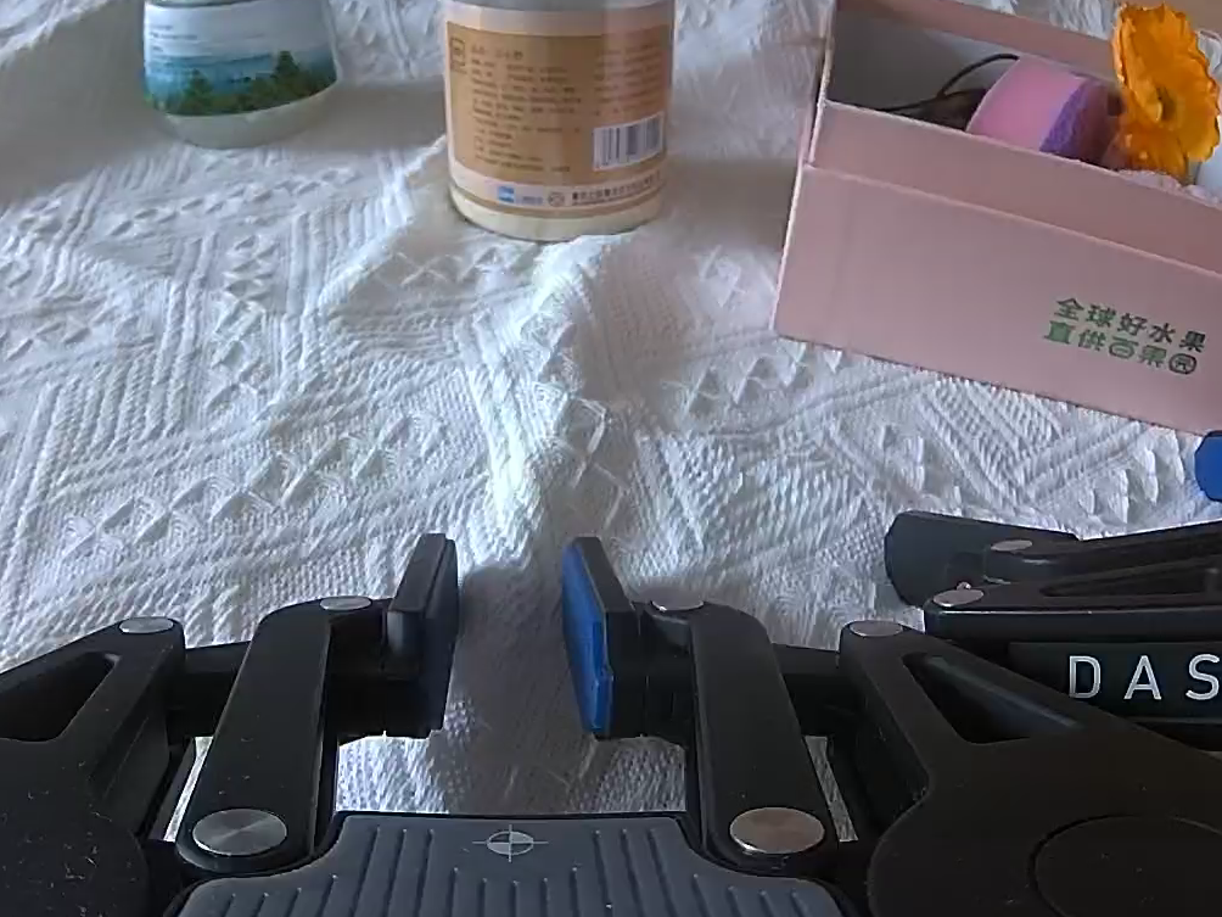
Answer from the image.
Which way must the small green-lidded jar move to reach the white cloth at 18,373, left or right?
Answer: left
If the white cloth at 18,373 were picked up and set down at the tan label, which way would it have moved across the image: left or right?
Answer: right
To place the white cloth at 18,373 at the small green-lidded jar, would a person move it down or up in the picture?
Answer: up
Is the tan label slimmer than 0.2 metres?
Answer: yes
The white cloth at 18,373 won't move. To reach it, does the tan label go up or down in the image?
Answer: down
